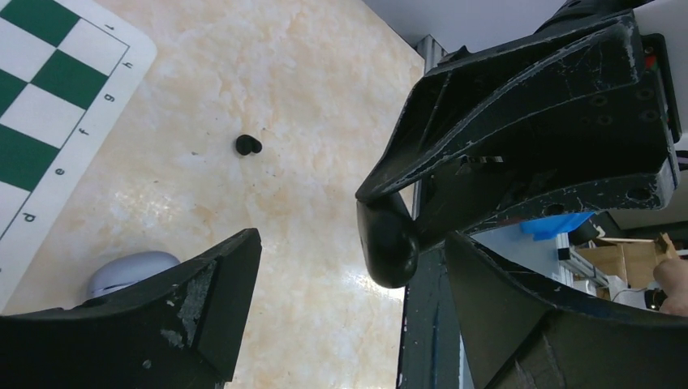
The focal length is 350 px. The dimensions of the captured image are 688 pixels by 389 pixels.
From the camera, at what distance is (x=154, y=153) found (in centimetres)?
30.2

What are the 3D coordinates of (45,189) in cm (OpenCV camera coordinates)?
(-21.7, -0.4, 24.6)

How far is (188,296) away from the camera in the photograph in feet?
0.279

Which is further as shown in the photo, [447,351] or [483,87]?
[447,351]

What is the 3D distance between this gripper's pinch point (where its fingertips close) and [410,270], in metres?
0.032

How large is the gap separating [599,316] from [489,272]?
0.036 metres

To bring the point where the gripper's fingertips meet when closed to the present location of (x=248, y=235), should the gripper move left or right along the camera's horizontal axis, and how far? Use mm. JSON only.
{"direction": "left", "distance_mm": 38}

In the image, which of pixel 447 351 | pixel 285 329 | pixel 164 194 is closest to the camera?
pixel 164 194

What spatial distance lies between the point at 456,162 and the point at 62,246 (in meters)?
0.278

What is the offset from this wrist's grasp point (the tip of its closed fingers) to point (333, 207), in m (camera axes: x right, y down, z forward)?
(-0.020, -0.003, 0.270)

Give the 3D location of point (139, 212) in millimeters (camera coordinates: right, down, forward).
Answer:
(-171, 15, 283)

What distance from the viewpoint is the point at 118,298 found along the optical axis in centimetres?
7.5

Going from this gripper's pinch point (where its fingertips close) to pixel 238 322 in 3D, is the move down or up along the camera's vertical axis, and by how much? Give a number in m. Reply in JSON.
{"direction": "down", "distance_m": 0.026}

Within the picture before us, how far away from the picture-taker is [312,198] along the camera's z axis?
1.321 feet

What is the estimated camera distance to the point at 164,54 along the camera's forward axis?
1.078ft

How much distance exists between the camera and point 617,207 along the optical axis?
15.6cm

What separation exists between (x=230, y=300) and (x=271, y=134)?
295 mm

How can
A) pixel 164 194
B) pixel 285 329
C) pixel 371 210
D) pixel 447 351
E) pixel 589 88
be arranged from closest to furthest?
pixel 589 88 < pixel 371 210 < pixel 164 194 < pixel 285 329 < pixel 447 351

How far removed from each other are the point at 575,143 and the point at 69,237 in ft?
1.065

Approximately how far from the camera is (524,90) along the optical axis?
138 millimetres

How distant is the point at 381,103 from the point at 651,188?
1.378 feet

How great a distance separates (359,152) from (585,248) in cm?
291.8

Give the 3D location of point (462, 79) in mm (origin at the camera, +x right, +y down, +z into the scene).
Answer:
(55, -56, 171)

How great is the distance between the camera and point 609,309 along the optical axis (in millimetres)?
70

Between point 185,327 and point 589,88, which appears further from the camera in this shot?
point 589,88

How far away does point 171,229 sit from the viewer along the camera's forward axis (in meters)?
0.296
